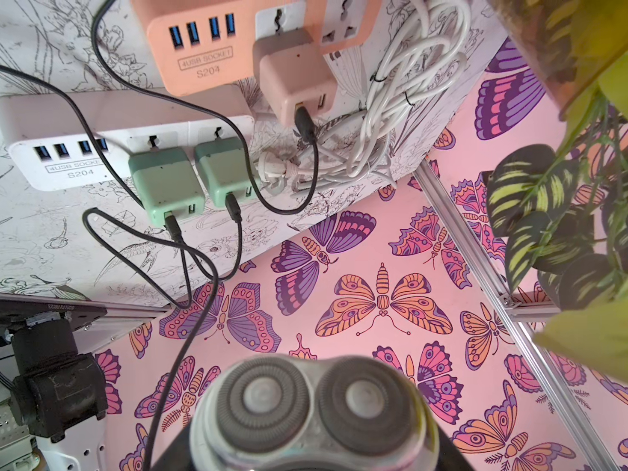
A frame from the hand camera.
the white power strip at [117, 128] → the pink charger at [295, 75] length = 4.7 inches.
gripper opening for the pink charger = 1.8 inches.
camera-to-white power strip distance = 7.4 inches.
lens-to-pink charger distance = 7.0 inches.
